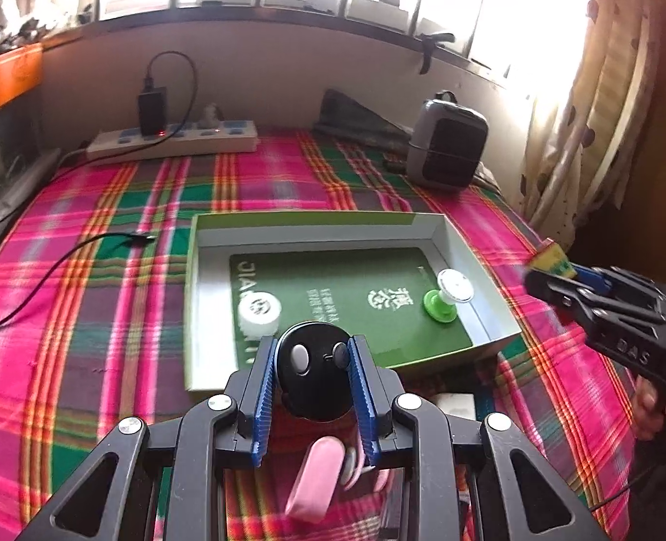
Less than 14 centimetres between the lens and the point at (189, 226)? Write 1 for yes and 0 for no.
0

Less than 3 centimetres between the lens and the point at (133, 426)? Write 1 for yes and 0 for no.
0

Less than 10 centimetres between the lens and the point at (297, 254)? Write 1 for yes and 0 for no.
0

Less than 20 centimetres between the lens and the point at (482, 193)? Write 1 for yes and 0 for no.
0

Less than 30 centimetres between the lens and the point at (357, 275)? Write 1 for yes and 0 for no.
1

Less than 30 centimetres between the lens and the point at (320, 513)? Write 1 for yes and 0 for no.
1

